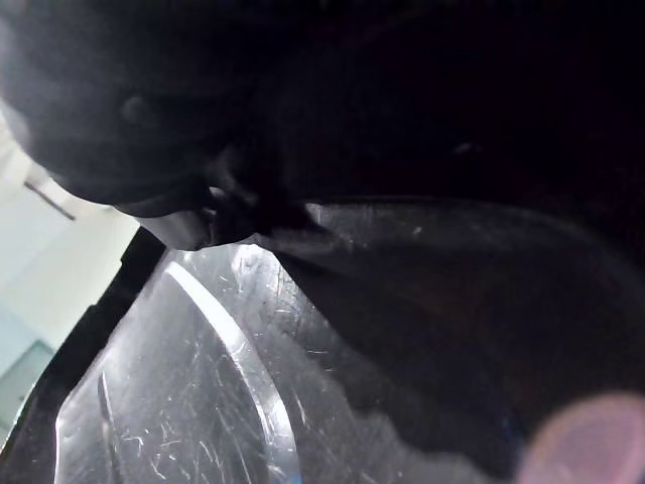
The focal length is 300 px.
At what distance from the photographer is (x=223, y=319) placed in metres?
0.116

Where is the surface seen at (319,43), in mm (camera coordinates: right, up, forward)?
(1, 53, 78)

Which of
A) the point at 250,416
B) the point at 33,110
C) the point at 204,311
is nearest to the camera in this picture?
the point at 33,110

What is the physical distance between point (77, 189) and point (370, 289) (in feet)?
0.225

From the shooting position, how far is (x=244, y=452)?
0.096 metres

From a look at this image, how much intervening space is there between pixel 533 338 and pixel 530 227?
22mm

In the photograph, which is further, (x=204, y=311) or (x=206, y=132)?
(x=204, y=311)

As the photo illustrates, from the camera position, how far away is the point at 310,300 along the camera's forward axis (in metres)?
0.090

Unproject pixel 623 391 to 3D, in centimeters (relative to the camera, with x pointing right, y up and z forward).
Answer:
(4.8, -2.1, 4.6)

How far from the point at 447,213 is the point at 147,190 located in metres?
0.068

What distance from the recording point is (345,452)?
76 mm

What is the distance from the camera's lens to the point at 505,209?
66 mm

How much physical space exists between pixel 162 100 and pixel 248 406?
8.5cm

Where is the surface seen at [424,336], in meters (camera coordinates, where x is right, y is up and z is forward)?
(0.025, -0.019, 0.068)

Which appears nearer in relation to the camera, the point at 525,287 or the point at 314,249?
the point at 525,287

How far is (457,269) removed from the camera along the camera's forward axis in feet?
0.223

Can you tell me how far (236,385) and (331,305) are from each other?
0.043 metres

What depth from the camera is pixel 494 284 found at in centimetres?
6.3

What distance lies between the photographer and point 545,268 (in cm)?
5.9

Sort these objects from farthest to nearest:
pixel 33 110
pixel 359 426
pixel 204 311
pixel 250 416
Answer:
pixel 204 311
pixel 250 416
pixel 359 426
pixel 33 110

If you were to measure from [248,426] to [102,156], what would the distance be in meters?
0.083

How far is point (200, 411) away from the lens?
113 mm

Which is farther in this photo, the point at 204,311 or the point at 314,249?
the point at 204,311
